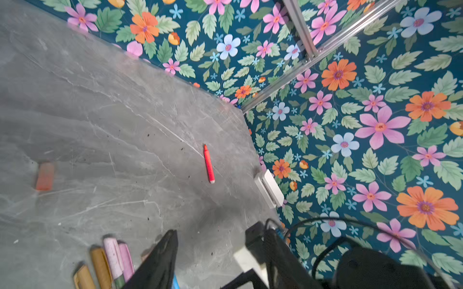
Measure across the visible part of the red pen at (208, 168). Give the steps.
True span ≈ 12.2 cm
Edge pixels: (204, 144), (212, 183)
Span in the image = sqrt((212 - 204)^2 + (183 - 144)^2) = 40 px
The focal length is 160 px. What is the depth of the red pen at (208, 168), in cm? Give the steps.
Depth = focal length * true span / span in the image = 160 * 12.2 / 40 = 48.8 cm
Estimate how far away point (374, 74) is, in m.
0.594
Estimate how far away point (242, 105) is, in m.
0.915
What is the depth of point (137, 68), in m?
0.463
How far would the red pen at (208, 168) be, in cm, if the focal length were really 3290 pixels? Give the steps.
Depth = focal length * true span / span in the image = 3290 * 12.2 / 40 = 1003.5 cm
